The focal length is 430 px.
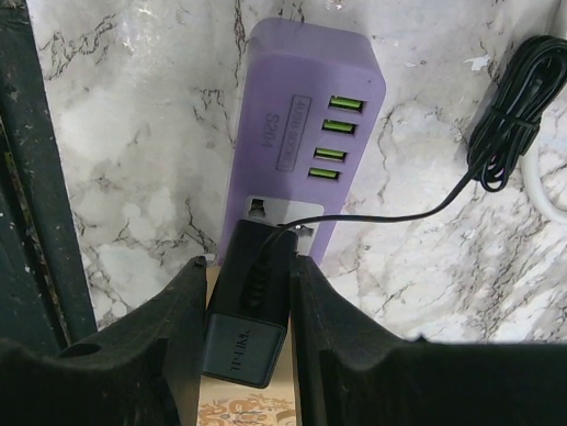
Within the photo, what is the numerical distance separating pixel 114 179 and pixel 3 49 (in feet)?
0.23

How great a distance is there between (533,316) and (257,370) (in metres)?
0.24

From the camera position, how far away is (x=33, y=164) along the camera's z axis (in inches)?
8.21

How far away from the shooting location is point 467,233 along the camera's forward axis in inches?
9.45

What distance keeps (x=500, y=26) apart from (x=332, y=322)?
14.0 centimetres

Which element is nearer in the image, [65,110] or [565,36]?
[565,36]

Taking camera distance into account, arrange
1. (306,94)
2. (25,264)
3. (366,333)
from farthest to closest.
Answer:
(25,264), (306,94), (366,333)

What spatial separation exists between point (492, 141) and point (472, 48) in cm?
3.9

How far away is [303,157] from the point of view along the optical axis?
16.6cm

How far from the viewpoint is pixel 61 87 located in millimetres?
175

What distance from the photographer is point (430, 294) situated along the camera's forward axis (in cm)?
27.7

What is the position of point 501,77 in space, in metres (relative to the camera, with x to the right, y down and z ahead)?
(0.091, -0.056, 0.179)

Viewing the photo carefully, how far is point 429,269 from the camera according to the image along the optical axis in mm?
260

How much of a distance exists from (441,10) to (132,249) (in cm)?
19.2

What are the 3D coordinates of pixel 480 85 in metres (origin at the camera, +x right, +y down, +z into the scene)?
(0.083, -0.054, 0.181)

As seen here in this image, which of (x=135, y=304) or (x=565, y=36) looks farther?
(x=135, y=304)

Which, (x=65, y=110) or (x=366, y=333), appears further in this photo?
(x=65, y=110)

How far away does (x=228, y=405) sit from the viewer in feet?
0.56

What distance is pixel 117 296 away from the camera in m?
0.27

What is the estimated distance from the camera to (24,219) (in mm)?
232

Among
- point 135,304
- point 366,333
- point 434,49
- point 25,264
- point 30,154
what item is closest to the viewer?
point 366,333

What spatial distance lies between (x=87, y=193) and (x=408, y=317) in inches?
8.49

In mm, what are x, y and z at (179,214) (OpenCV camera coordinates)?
(-55, 1, 224)
